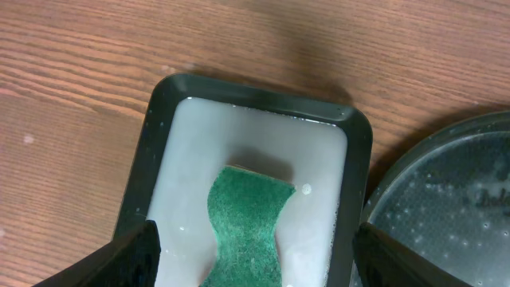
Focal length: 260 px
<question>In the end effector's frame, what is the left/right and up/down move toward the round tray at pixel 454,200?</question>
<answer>18.4 cm right, 8.0 cm down</answer>
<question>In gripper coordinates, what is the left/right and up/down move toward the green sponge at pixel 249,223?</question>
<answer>0.6 cm left, 7.6 cm down</answer>
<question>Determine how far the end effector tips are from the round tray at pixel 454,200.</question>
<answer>23.4 cm</answer>
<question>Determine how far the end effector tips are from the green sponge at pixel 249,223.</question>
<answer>11.6 cm</answer>
